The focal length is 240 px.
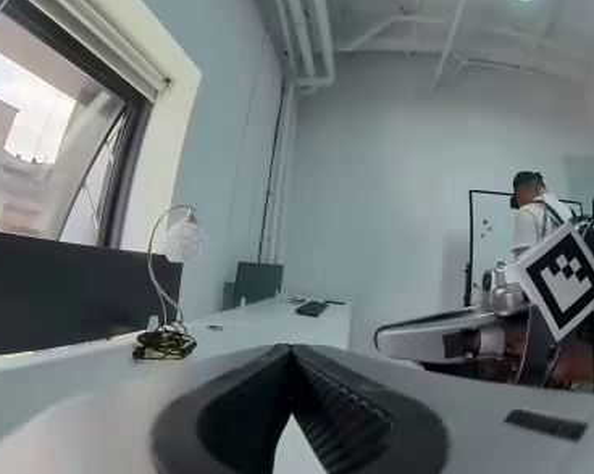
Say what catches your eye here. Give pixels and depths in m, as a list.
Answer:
- lamp (188, 241): 0.595 m

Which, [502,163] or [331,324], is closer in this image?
[331,324]

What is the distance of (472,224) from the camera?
62.93 inches

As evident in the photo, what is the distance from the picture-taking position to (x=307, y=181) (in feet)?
7.158

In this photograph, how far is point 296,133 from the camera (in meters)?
2.238

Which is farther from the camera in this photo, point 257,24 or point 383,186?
point 383,186

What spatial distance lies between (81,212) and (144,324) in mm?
642

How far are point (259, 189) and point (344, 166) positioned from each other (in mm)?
895

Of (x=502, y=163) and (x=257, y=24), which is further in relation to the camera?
(x=502, y=163)

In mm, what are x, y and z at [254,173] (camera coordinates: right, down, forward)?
(-283, -424, 1564)

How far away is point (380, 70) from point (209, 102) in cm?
211.5

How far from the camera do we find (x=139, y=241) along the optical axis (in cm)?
80.1

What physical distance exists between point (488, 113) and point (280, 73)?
209.6 cm

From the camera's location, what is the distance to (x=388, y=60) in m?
2.177

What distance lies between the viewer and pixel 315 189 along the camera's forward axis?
216.4 centimetres

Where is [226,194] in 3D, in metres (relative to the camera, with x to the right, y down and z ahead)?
(-0.366, -0.223, 1.224)

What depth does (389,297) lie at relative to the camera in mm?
1983

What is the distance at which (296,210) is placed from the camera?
7.123ft
